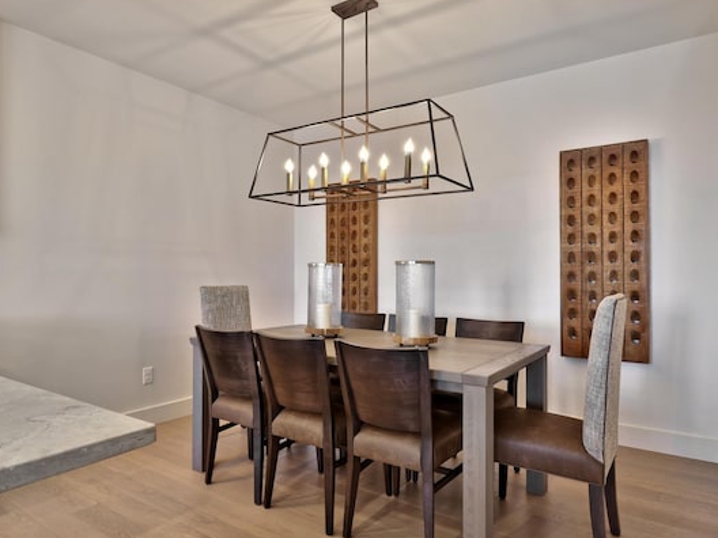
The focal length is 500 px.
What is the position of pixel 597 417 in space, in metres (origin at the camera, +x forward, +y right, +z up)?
(1.82, 0.88, -0.55)

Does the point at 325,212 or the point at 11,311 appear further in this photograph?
the point at 325,212

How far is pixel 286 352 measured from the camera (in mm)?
2212

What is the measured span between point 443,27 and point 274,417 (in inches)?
92.4

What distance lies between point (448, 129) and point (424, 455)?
282 cm

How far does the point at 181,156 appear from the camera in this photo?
3.88m

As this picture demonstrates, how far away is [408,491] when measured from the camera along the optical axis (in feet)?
8.38

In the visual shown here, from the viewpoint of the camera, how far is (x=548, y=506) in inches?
94.1

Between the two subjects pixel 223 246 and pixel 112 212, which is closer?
pixel 112 212

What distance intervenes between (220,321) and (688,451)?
2997 mm

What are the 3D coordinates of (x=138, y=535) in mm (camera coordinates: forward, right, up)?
(2107, -939, -1136)

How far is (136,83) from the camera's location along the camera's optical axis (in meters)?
3.59

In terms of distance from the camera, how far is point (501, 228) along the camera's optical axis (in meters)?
3.71

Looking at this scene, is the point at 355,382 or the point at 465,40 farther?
the point at 465,40

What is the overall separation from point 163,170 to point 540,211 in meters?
2.80

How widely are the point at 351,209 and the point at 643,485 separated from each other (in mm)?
2981

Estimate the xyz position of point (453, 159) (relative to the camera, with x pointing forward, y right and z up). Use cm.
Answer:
(397, 76, 88)

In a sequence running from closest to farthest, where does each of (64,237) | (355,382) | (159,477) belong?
(355,382) < (159,477) < (64,237)

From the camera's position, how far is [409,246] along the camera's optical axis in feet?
13.6

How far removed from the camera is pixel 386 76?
3.55 m

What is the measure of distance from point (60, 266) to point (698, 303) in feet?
13.0

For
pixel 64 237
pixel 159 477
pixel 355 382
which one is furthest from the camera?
pixel 64 237

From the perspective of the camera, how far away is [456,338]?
2.81 meters
